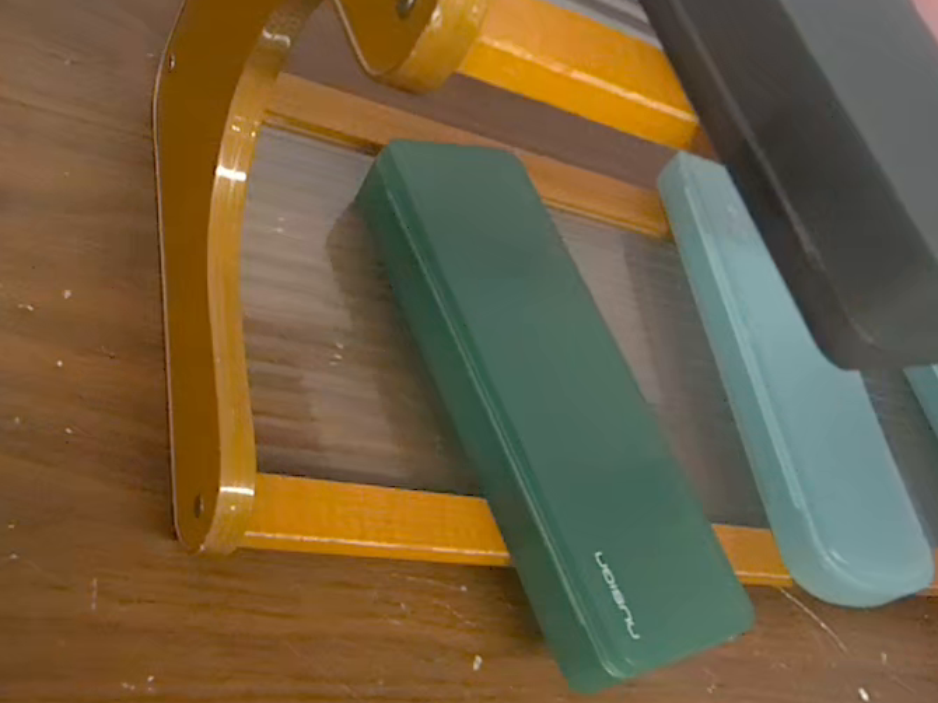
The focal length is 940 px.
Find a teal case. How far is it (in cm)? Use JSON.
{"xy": [629, 581], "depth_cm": 29.7}
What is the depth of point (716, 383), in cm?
42.9
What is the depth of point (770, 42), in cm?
19.6
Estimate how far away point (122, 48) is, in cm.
37.4
